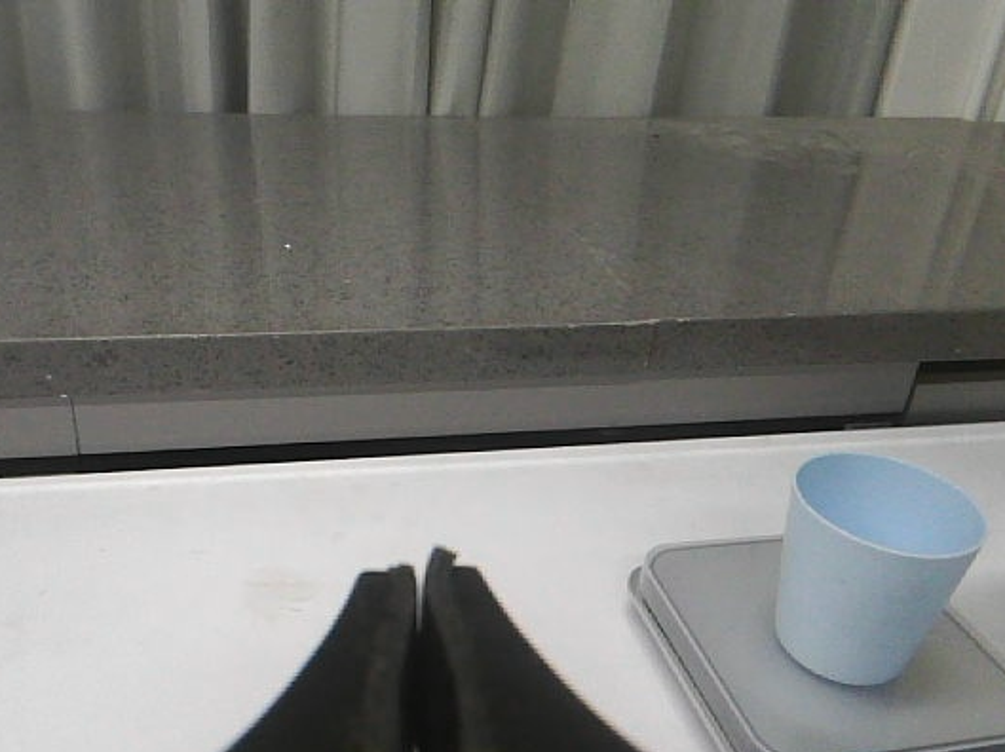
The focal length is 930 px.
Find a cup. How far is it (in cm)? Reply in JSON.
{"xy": [924, 526], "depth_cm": 41.0}
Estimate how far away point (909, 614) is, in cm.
38.6
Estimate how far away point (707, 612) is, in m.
0.457
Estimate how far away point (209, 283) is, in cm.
63.7
